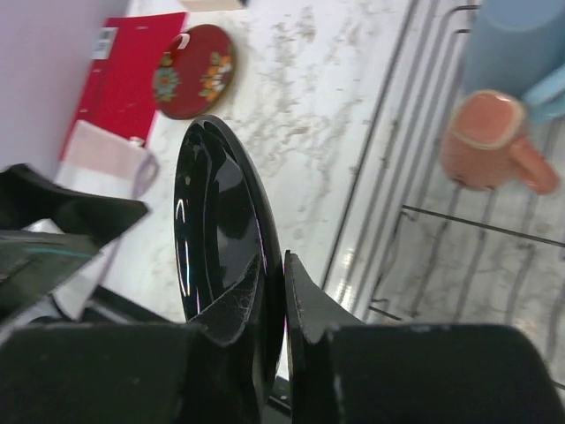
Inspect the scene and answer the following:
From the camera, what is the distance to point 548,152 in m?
0.32

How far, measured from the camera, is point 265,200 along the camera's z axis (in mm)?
133

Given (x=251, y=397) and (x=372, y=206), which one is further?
(x=372, y=206)

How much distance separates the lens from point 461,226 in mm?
340

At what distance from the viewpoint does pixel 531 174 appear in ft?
0.83

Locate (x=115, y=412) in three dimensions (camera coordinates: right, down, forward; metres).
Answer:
(-0.014, 0.017, 0.030)

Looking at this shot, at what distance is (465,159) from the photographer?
26.4 centimetres

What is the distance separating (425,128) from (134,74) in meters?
0.53

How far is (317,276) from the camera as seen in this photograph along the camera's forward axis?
403 millimetres

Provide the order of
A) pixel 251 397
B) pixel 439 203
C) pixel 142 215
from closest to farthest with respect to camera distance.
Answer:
pixel 251 397 < pixel 142 215 < pixel 439 203

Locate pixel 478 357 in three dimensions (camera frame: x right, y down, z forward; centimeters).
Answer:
(1.9, 1.4, 3.2)

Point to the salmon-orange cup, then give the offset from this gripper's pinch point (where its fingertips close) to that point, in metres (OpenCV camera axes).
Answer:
(481, 141), offset (0.146, -0.072, 0.096)

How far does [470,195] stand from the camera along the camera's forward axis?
34.2 cm

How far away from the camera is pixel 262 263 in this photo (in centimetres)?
12.7

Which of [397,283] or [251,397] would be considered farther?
[397,283]

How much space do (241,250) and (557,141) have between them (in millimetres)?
314

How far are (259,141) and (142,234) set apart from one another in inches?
9.78

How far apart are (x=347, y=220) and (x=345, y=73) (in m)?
0.19
